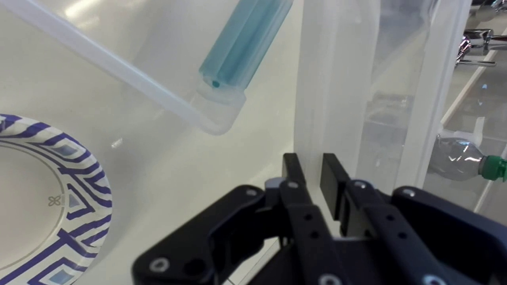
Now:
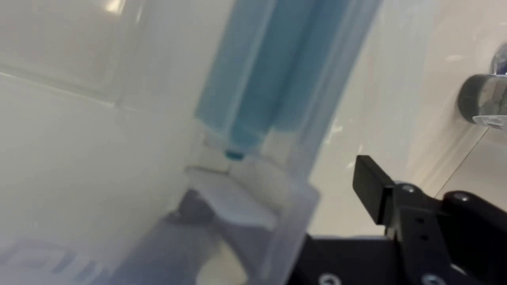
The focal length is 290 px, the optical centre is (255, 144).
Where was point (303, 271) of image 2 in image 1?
on the gripper
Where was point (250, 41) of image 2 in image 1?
[229, 42]
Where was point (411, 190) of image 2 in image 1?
on the gripper
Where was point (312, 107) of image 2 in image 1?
[248, 70]
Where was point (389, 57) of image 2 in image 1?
[291, 90]
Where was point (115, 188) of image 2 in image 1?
[109, 128]
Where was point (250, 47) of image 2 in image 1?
[229, 44]
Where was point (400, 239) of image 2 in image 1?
on the gripper
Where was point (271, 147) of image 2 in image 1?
[231, 83]
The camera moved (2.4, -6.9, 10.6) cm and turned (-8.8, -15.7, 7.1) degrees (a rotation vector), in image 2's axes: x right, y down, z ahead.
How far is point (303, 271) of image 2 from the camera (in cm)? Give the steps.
Same point in image 1: it moves with the camera, so can't triangulate
Depth: about 7.2 cm
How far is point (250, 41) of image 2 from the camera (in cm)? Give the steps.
Same point in image 1: (229, 42)
Lens distortion: small
Corrected for the turn = (229, 42) rotated by (8.8, 15.7, -7.1) degrees = (294, -13)
Shift in y = -13 - 41 = -54 px
Pixels from centre = -13 - 144 = -157 px
Depth = (focal length * move down - pixels from centre * move ahead) / shift = (290 * (-6.9) - (-157) * 10.6) / (-54) = (-2001 - (-1664.2)) / (-54) = -336.8 / (-54) = 6.2 cm
